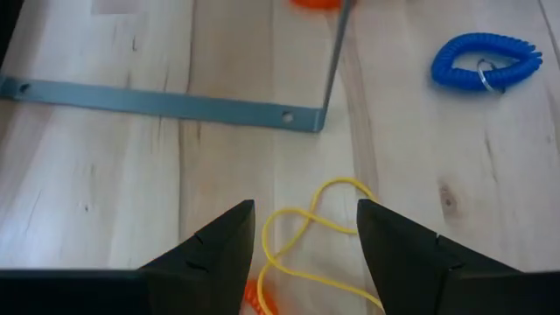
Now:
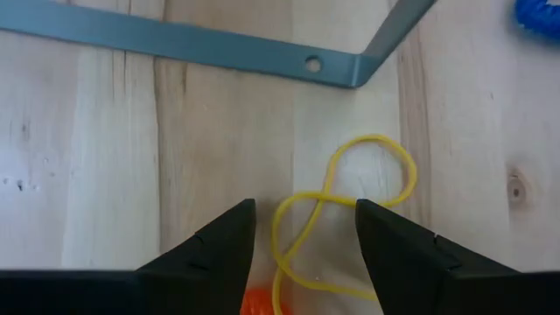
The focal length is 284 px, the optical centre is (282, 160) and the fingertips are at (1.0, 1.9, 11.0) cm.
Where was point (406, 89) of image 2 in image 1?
[356, 131]
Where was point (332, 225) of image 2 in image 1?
[310, 235]
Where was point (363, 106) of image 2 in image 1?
[325, 144]
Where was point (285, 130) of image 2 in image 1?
[269, 164]
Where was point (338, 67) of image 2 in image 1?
[304, 118]
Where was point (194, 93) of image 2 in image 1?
[205, 142]
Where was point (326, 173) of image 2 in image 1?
[301, 195]
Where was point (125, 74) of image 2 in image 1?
[159, 132]
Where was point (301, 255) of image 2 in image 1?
[286, 258]
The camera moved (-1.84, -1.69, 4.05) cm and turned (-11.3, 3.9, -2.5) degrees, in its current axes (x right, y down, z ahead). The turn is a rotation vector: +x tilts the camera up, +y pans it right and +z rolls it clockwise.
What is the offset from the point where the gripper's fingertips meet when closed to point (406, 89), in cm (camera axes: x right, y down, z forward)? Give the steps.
Match in image 1: (356, 131)
Lens distortion: small
With the camera's turn undone = (356, 131) rotated by (11.3, -3.9, 2.5) degrees = (341, 76)
Disparity in x = 341 - 406 = -65 px
Pixels from centre = 341 - 282 = 59 px
Depth = (focal length × move right - pixels from centre × move ahead) / disparity = (284 × (-1.84) - 59 × 4.05) / (-65) = (-522.56 - 238.95) / (-65) = -761.51 / (-65) = 11.7 cm
Right of the camera = (x - centre x) × depth / focal length = (406 - 282) × 11.7 / 284 = 5.1 cm
Down from the camera = (y - centre y) × depth / focal length = (89 - 160) × 11.7 / 284 = -2.9 cm
Offset = (right, down, depth) - fingertips = (5.1, -2.9, 11.7) - (1.0, 1.9, 11.0) = (4.1, -4.8, 0.7) cm
Between the fingers? no
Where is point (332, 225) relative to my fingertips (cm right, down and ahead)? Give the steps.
Match in image 1: (310, 235)
Lens distortion: small
With the camera's turn undone = (310, 235) rotated by (11.3, -3.9, 2.5) degrees = (288, 178)
Disparity in y = 178 - 225 = -47 px
Pixels from centre = 178 - 160 = 18 px
Depth = (focal length × move down - pixels from centre × move ahead) / disparity = (284 × (-1.69) - 18 × 4.05) / (-47) = (-479.96 - 72.9) / (-47) = -552.86 / (-47) = 11.8 cm
Right of the camera = (x - centre x) × depth / focal length = (332 - 282) × 11.8 / 284 = 2.1 cm
Down from the camera = (y - centre y) × depth / focal length = (225 - 160) × 11.8 / 284 = 2.7 cm
Offset = (right, down, depth) - fingertips = (2.1, 2.7, 11.8) - (1.0, 1.9, 11.0) = (1.1, 0.8, 0.8) cm
Between the fingers? maybe
